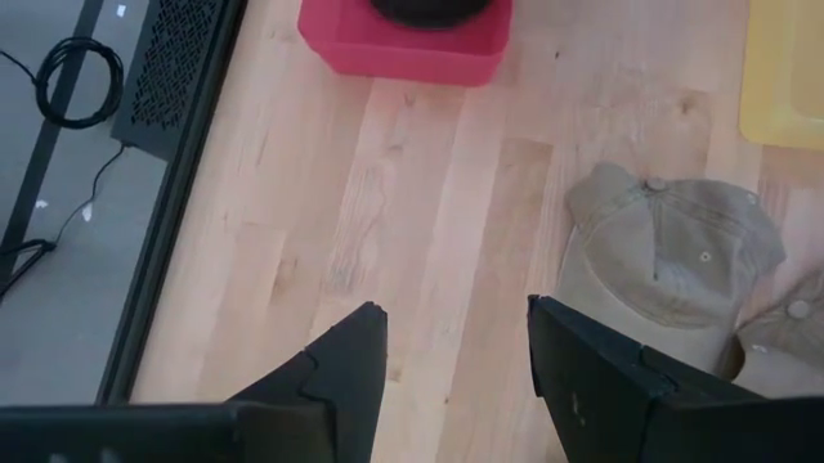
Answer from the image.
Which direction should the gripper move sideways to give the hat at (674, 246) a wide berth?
Left
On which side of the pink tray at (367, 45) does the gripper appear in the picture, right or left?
Right
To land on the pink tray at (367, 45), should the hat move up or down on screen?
Up
